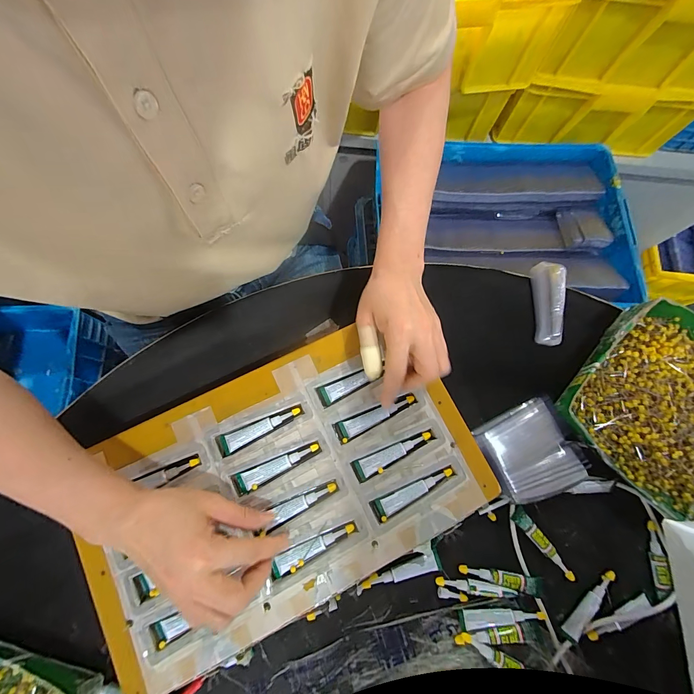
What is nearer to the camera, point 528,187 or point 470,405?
point 470,405

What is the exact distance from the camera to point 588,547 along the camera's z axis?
364 mm

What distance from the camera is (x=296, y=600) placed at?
0.300 metres

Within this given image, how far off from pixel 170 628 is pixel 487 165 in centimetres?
90.5

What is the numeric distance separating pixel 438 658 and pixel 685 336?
465 mm

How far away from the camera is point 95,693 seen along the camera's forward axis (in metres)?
0.297

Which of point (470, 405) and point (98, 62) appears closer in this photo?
point (98, 62)

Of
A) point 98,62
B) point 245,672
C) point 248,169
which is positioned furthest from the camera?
point 245,672

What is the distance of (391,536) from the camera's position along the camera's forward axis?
31.4cm

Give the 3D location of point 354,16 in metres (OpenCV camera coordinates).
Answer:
(0.005, -0.199, 0.195)

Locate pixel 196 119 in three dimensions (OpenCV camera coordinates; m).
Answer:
(-0.080, -0.121, 0.172)

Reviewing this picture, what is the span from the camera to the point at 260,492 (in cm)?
32.0

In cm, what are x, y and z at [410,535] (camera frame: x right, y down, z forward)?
(6.2, 18.5, 31.7)

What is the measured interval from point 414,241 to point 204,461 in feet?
0.990

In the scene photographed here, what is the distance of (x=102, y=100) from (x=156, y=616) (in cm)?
39.0

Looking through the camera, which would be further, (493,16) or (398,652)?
(493,16)

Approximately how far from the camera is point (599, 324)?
42.6cm

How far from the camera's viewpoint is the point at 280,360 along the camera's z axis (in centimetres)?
34.9

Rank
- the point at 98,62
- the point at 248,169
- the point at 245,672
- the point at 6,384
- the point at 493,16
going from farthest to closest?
the point at 493,16
the point at 245,672
the point at 6,384
the point at 248,169
the point at 98,62

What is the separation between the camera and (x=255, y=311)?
1.323 ft

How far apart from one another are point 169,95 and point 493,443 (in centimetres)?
39.7

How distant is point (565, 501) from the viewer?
364mm

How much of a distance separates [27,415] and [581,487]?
542mm
